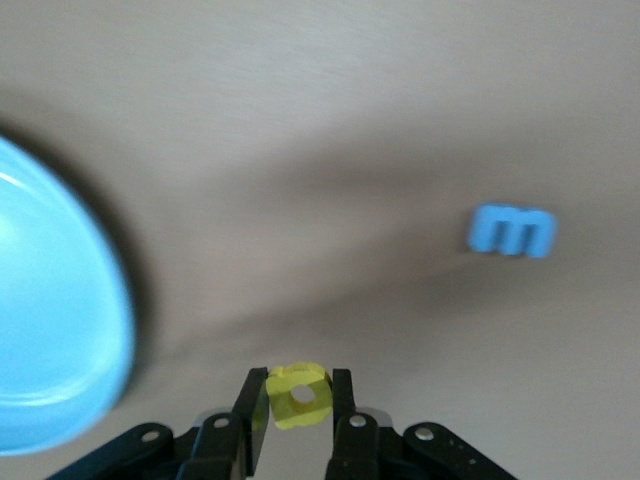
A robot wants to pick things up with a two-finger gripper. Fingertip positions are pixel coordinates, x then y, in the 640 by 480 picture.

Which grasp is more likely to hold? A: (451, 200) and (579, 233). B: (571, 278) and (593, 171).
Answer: A

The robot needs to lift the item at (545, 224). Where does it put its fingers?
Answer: [[487, 186], [527, 268]]

